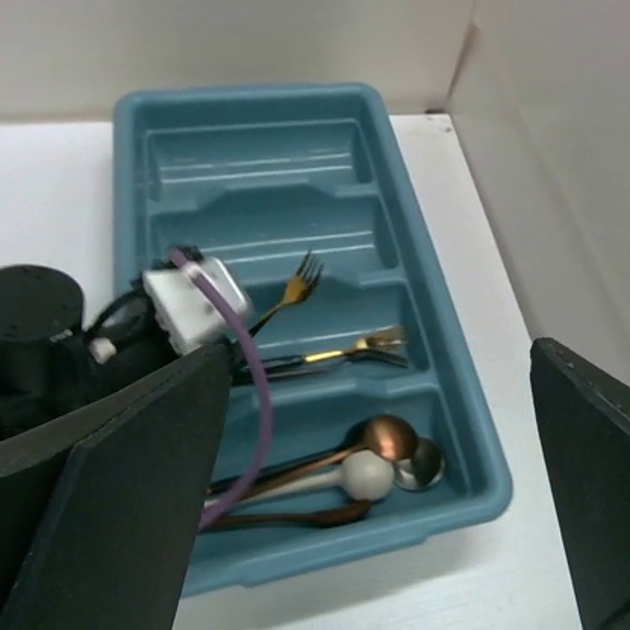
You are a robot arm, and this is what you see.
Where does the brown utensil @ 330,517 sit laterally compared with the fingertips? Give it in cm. Left by 5.1 centimetres
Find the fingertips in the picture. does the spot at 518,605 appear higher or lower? Lower
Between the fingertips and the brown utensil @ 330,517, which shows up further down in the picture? The brown utensil @ 330,517
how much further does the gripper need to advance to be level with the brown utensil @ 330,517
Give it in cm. About 8.3 centimetres
